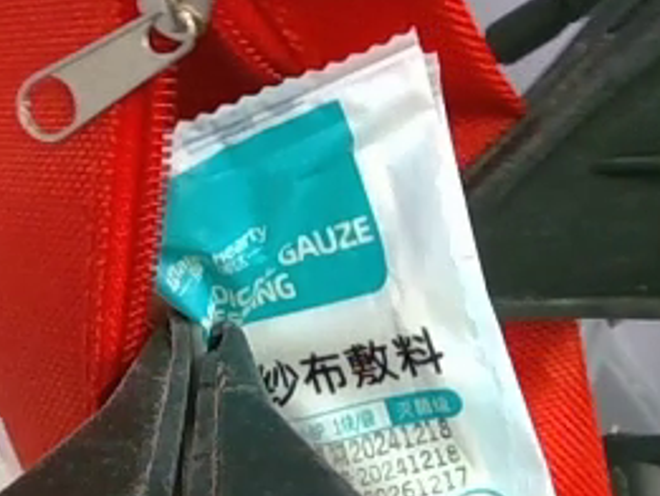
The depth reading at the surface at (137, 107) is 5.1 inches.
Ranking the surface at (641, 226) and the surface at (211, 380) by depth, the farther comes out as the surface at (641, 226).
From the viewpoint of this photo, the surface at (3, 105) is 5.3 inches away.
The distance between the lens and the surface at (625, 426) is 27.5 inches.
